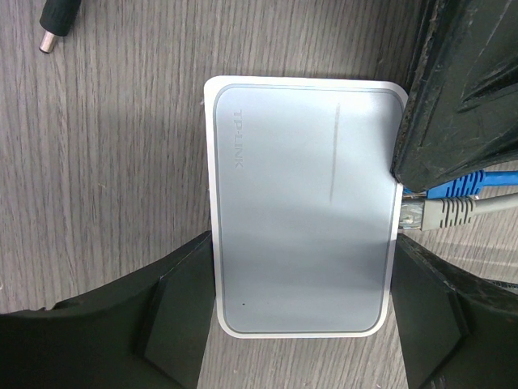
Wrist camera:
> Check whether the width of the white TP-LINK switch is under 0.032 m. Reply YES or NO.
NO
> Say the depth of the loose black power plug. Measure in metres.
0.113 m
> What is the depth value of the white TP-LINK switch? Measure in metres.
0.125 m
